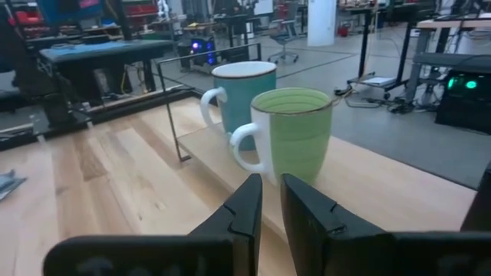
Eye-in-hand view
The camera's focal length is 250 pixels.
Compared with the light green mug at (288,129), is the teal mug at (244,79) down or up in the picture?
up

Does the light green mug at (288,129) have a width larger than 6.3 inches? (yes/no)
no

